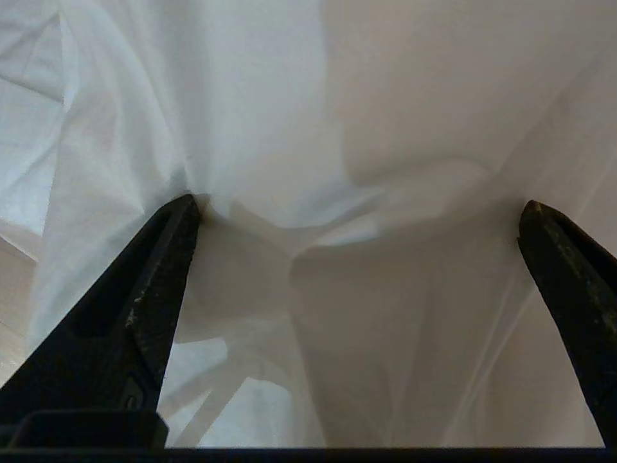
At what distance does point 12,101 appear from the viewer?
331mm

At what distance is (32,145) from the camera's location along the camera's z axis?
0.324 m

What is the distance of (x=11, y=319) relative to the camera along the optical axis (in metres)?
1.287

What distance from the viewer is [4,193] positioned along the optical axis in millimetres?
343

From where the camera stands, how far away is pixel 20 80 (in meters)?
0.327

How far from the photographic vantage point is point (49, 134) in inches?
12.43
